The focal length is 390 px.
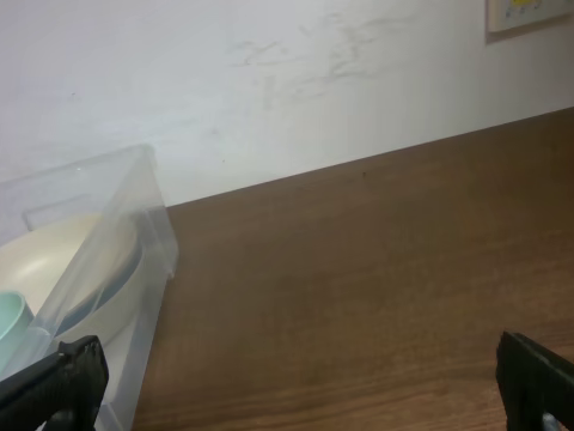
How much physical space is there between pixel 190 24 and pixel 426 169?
1.246 feet

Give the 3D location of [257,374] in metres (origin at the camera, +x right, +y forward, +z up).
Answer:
(-0.023, 0.309, -0.126)

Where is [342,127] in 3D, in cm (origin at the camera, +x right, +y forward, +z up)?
(8.7, 60.3, 13.7)

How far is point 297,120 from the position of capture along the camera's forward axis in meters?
0.594

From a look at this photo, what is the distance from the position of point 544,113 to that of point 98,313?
0.684 metres

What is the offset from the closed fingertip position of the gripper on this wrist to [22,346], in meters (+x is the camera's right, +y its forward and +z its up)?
(-0.130, 0.095, -0.029)

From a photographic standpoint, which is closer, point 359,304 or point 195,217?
point 359,304

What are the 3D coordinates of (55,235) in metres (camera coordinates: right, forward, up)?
(-0.274, 0.460, -0.023)

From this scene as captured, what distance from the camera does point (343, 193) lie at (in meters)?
0.538

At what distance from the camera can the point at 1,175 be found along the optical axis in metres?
0.603

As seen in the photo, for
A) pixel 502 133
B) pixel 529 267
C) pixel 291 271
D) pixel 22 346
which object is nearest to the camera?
pixel 22 346

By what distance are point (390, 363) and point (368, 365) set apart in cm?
1.6

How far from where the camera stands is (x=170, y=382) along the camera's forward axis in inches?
12.73

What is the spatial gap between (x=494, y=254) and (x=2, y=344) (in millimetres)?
379

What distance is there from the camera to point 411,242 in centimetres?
40.7

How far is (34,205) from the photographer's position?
482 mm

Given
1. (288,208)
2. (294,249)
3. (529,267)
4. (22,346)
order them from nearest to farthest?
(22,346) → (529,267) → (294,249) → (288,208)

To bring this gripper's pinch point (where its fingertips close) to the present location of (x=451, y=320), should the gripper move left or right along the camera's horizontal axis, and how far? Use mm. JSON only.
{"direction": "right", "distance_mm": 131}

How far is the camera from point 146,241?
1.313ft

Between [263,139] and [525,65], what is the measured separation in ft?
1.349

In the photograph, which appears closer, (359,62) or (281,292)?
(281,292)

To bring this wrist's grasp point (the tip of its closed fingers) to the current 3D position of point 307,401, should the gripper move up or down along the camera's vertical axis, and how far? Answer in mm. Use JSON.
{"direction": "down", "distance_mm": 99}

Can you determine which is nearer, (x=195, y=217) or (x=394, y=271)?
(x=394, y=271)

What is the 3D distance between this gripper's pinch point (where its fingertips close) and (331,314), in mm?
259

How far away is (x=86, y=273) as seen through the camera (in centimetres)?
25.5

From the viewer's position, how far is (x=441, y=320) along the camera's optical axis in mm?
310

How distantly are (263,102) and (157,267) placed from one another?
0.966ft
